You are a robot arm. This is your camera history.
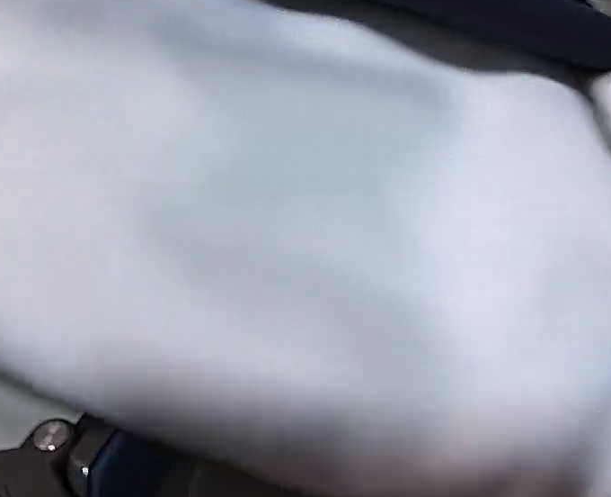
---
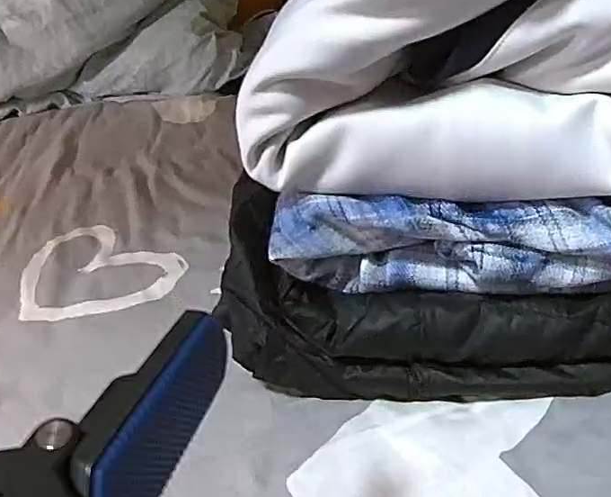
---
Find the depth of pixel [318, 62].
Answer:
The scene depth at pixel [318, 62] is 7.5 inches.
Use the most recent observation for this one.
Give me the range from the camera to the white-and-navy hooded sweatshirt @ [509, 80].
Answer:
The estimated depth of the white-and-navy hooded sweatshirt @ [509, 80] from the camera is 7.4 inches.
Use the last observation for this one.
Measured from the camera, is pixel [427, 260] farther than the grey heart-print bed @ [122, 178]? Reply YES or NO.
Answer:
NO.
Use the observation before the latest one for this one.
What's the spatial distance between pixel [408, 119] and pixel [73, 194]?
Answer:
Measured in 3D, the distance from pixel [408, 119] to pixel [73, 194] is 3.1 inches.
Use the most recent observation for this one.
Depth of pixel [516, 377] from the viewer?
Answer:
Pixel [516, 377] sits 8.3 inches from the camera.
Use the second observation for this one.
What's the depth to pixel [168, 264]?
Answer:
The depth of pixel [168, 264] is 14.1 inches.
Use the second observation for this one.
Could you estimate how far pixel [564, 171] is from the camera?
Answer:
Judging by eye, pixel [564, 171] is 7.1 inches from the camera.
